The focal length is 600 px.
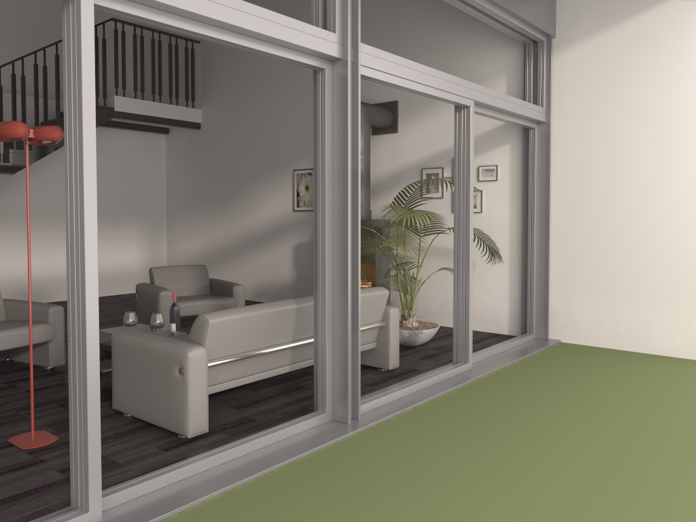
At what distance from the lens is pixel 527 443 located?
340 cm

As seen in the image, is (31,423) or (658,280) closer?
(31,423)

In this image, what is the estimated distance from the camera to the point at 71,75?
243 centimetres

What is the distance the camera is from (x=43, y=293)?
8.88 metres

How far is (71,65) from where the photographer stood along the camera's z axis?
243 cm

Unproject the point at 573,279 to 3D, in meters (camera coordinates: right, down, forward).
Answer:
(2.25, 0.42, 6.02)

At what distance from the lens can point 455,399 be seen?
13.8ft

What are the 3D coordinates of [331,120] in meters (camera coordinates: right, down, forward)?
(-0.10, -0.71, 3.66)

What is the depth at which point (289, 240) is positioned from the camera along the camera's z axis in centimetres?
855

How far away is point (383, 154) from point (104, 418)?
4.68 metres

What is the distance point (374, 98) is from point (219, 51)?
3211mm

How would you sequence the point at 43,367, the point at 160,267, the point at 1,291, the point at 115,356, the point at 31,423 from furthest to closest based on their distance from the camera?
the point at 1,291 → the point at 160,267 → the point at 43,367 → the point at 115,356 → the point at 31,423

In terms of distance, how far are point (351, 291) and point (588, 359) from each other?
2782 mm

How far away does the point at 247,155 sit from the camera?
9.07 meters

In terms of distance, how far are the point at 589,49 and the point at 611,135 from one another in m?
0.88

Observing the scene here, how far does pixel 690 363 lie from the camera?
521 cm

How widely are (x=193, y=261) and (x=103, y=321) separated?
280 centimetres

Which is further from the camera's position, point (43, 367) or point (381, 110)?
point (381, 110)

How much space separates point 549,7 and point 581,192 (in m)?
1.85

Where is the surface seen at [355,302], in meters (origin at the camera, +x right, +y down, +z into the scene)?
(0.04, 0.40, 3.72)

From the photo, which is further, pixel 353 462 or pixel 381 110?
pixel 381 110

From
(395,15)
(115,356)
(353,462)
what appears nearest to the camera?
(353,462)

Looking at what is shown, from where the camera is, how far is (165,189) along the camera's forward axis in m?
10.4
